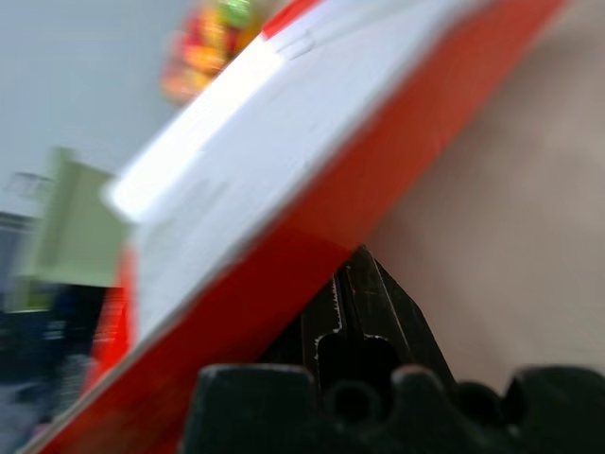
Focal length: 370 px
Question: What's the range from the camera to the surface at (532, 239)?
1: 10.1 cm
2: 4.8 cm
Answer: 1

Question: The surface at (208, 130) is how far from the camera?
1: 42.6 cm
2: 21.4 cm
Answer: 2

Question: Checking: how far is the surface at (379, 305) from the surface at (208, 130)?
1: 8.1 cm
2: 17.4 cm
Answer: 2

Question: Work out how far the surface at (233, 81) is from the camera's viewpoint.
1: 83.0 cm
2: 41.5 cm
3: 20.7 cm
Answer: 3

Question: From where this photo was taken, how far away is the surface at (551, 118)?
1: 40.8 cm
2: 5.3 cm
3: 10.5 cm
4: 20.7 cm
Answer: 3

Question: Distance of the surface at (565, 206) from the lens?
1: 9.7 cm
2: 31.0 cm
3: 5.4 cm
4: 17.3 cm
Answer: 1

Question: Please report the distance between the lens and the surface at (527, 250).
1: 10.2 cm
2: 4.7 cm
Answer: 1

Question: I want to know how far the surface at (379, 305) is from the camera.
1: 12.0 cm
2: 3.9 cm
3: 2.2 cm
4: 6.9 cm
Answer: 4

